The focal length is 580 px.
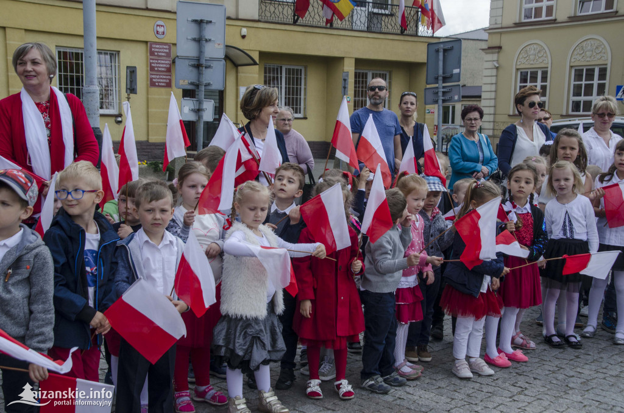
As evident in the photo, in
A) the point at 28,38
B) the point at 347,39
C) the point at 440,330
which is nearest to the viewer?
the point at 440,330

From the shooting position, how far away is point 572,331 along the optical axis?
5.42 meters

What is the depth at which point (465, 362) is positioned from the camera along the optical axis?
4559mm

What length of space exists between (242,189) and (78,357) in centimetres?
137

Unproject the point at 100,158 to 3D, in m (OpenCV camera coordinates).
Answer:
(-1.71, -0.39, 4.73)

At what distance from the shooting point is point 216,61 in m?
7.34

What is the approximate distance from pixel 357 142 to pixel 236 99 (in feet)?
48.5

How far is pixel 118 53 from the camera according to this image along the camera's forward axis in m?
18.0

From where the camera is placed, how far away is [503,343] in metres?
4.95

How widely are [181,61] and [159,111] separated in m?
12.1

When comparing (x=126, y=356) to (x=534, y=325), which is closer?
(x=126, y=356)

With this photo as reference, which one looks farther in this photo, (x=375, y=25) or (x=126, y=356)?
(x=375, y=25)

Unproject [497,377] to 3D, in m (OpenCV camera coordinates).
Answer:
(1.44, 1.33, 4.52)

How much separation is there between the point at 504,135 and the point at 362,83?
17765 mm

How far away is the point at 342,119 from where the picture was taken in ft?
15.6

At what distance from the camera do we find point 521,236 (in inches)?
196

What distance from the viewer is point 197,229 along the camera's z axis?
3.87 m

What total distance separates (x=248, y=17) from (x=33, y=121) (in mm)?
17073

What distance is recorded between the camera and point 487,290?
4695mm

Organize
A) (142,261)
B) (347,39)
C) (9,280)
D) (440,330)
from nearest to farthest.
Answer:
(9,280)
(142,261)
(440,330)
(347,39)

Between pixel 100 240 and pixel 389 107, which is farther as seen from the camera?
pixel 389 107

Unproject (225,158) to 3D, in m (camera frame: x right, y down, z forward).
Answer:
(-0.57, -0.31, 3.81)

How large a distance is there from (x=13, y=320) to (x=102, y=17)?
1649cm
